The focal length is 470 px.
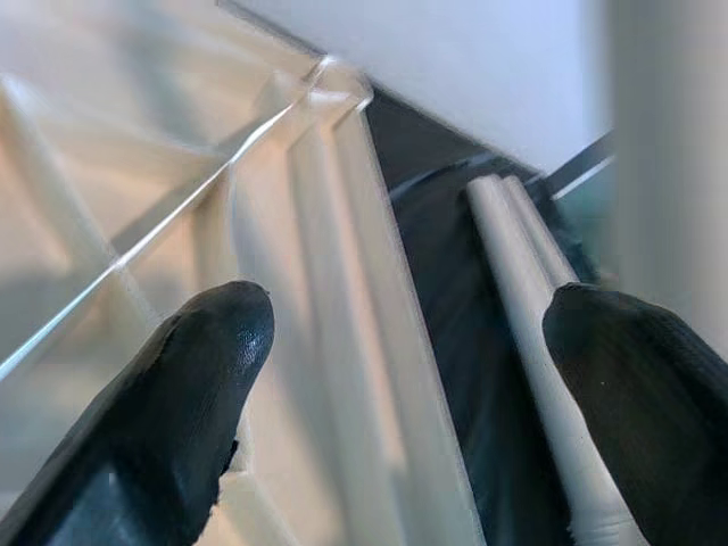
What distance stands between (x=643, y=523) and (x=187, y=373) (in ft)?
0.25

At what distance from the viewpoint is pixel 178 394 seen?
0.07 m

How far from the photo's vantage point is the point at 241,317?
0.09m

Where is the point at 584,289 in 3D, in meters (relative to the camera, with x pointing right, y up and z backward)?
(0.044, -0.004, -0.093)

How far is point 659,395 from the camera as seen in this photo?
0.07m

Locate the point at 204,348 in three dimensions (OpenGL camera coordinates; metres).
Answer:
(-0.026, -0.012, -0.074)

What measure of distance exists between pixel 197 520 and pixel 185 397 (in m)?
0.02

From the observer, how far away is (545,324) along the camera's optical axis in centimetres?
10.4

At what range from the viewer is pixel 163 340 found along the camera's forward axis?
72 millimetres

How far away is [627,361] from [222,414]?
6.6 centimetres

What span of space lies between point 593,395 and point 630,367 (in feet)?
0.04

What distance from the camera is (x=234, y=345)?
0.08m

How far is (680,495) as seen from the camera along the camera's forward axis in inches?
2.57

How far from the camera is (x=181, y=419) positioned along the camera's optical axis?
0.06 meters

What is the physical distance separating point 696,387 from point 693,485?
0.01 meters

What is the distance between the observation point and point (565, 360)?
0.09m

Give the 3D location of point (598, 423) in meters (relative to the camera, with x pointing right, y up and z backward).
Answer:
(0.042, -0.027, -0.083)

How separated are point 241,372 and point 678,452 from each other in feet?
0.23
